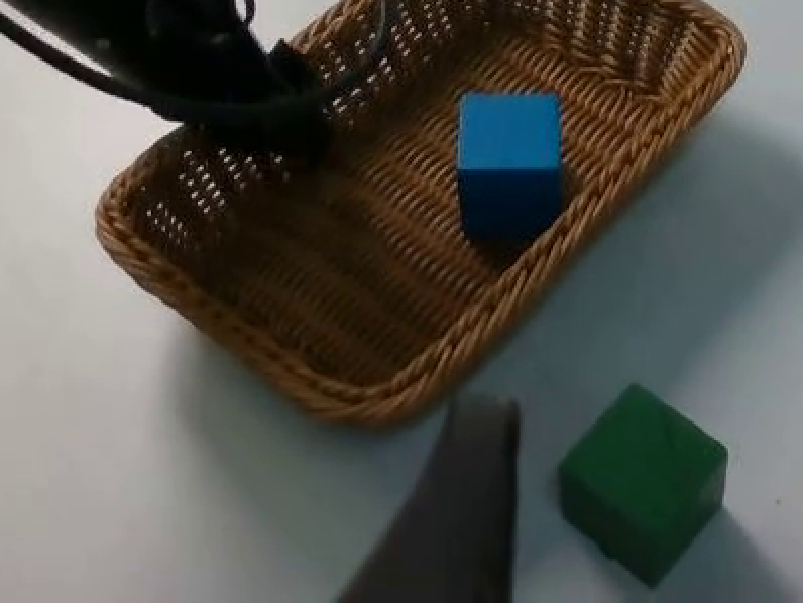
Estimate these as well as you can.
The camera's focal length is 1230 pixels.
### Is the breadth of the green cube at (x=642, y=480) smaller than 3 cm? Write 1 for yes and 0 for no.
0

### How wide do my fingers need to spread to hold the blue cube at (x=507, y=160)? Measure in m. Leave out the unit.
0.049

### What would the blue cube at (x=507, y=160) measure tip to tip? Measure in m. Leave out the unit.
0.074

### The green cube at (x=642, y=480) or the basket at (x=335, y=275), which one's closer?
green cube

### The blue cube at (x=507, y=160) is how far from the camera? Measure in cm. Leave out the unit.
58.4

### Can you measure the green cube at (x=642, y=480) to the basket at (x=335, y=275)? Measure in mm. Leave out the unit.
200

